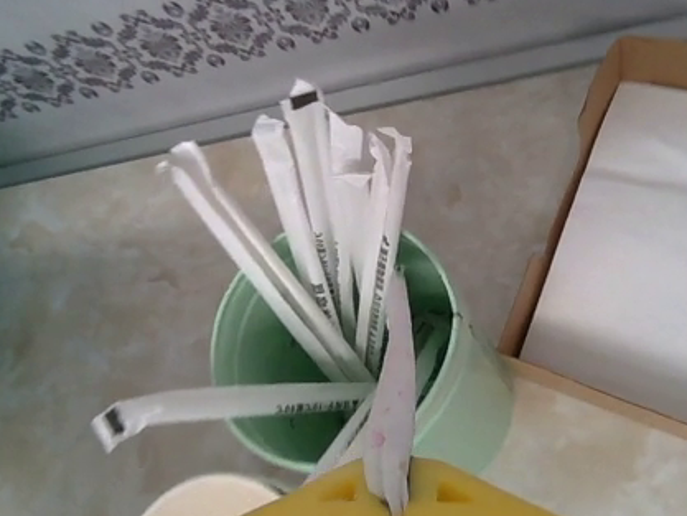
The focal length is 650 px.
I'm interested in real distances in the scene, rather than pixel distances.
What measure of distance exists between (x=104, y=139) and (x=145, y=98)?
2.83 inches

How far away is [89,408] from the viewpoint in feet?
1.583

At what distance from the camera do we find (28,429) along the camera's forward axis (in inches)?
19.51

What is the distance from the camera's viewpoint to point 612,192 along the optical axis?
376 millimetres

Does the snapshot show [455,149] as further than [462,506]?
Yes

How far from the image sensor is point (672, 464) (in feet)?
1.082

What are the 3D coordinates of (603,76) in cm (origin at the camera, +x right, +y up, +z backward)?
(15.5, 10.8, -37.3)

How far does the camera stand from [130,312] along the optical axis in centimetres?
50.1

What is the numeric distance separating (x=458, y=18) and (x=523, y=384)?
26.2 cm

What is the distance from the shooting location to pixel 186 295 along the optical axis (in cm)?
48.8

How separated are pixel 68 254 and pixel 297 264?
333 millimetres

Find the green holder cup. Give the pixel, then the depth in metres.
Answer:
(470, 401), 0.278 metres

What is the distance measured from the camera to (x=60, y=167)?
60.6 centimetres

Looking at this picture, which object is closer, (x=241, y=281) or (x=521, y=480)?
(x=241, y=281)

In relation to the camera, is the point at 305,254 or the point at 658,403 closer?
the point at 305,254

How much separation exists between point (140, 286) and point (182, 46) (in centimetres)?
18.4

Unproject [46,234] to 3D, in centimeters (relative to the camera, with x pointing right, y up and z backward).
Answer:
(-24.9, 2.0, -56.6)

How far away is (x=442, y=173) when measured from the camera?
0.447m
